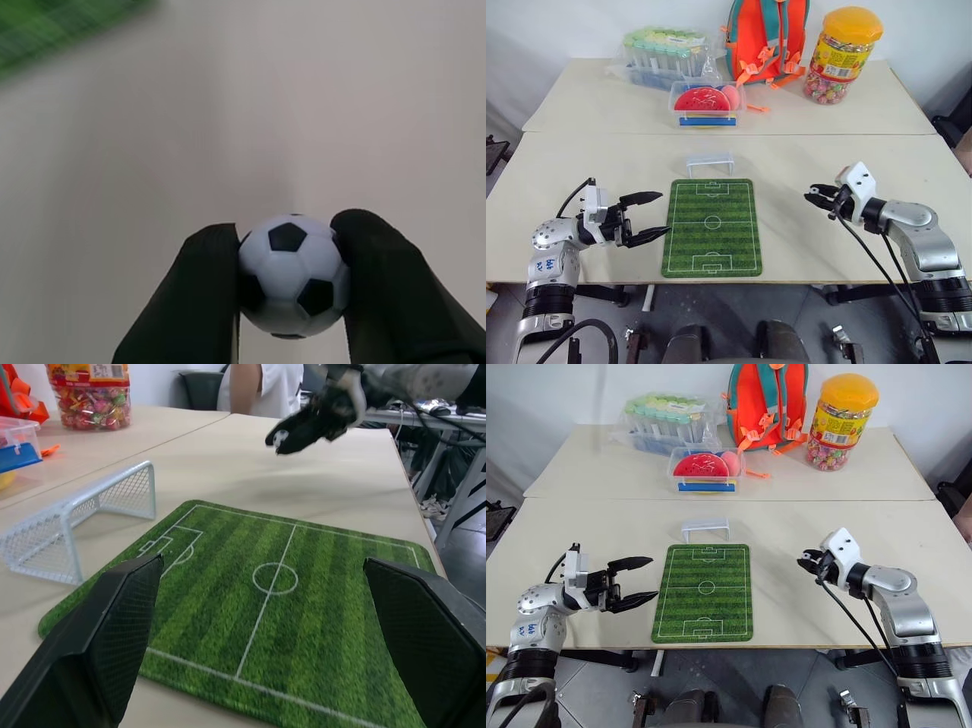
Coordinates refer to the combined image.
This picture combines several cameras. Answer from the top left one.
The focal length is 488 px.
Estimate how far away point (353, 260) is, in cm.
8.2
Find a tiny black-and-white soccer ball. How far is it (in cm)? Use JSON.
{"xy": [289, 276], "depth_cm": 8.0}
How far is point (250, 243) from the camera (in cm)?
8.5
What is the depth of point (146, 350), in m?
0.06
